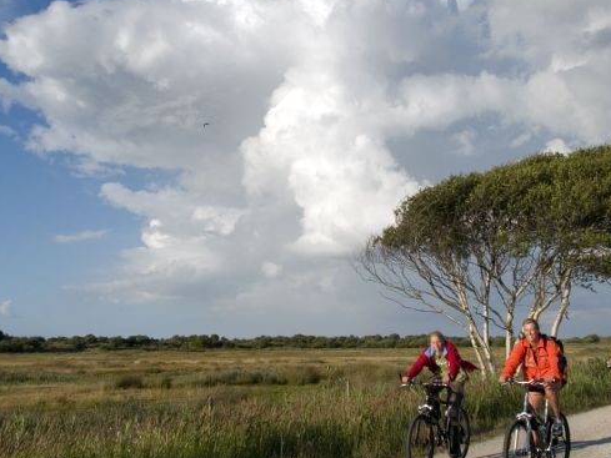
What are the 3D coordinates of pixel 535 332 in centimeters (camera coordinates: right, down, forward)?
(299, 135, 918)

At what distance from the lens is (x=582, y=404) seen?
17.8 metres

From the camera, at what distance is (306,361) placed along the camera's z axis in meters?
76.2

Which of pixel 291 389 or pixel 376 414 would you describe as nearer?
pixel 376 414

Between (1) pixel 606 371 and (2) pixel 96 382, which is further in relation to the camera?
(2) pixel 96 382

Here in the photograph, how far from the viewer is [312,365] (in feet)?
211

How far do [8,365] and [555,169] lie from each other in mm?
69564

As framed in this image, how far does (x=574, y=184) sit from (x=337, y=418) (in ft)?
54.0

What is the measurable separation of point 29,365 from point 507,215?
65468mm

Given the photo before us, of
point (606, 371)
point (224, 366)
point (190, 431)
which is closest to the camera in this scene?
point (190, 431)

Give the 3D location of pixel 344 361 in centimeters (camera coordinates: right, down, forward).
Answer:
(402, 1362, 7389)

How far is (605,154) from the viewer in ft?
84.7

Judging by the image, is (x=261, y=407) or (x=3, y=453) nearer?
(x=3, y=453)

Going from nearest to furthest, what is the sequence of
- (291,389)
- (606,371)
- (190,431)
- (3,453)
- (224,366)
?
(3,453) → (190,431) → (606,371) → (291,389) → (224,366)

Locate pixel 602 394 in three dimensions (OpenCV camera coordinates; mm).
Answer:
(8225, 4599, 19468)

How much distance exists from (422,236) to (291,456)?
18990 mm

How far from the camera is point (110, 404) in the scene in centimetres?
3345

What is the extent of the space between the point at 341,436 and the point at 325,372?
42654mm

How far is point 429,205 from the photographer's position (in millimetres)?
27388

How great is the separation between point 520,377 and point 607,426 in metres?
5.52

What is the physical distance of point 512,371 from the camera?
9.02 metres

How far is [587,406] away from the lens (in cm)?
1784

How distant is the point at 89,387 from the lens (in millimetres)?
46331
